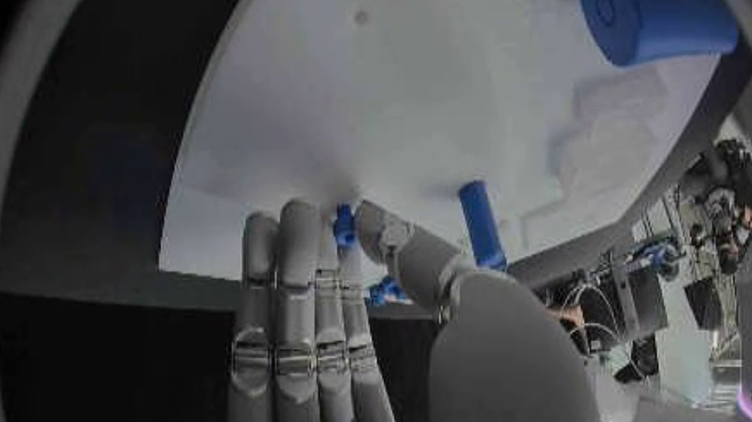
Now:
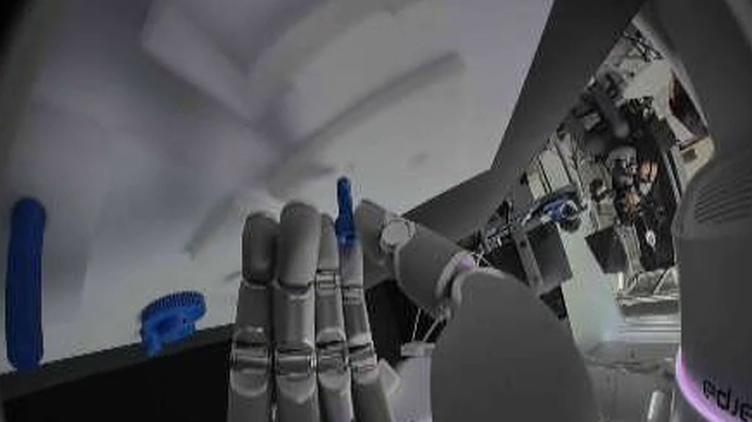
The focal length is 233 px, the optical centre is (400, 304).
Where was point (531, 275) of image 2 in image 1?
[628, 318]
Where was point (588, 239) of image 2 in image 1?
[687, 289]
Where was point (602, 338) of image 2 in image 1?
[690, 397]
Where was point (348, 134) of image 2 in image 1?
[569, 205]
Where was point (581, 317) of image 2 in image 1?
[672, 370]
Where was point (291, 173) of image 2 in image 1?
[537, 217]
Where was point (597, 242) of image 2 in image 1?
[695, 294]
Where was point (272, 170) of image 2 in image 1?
[532, 214]
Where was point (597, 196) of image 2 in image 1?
[697, 242]
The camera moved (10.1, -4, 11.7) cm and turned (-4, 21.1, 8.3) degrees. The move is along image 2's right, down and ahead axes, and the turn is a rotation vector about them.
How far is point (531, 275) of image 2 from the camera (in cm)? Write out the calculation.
In image 1: (628, 318)
Lens distortion: too large to triangulate
Depth ~ 114.5 cm
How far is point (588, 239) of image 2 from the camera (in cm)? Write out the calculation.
In image 1: (687, 289)
Lens distortion: too large to triangulate
Depth ~ 273.2 cm
